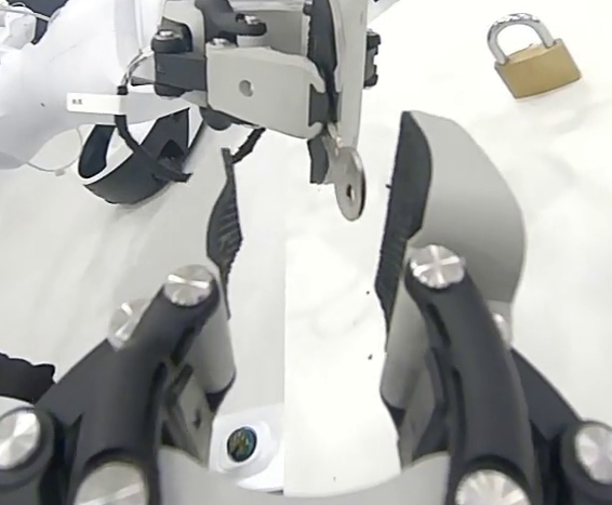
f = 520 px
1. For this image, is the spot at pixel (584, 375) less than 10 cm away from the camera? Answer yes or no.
no
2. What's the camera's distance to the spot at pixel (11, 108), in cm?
39.4 cm
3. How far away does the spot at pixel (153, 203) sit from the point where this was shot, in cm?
232.0 cm
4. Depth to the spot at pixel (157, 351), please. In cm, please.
7.9 cm
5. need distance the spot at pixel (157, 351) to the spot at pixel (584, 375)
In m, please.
0.215 m
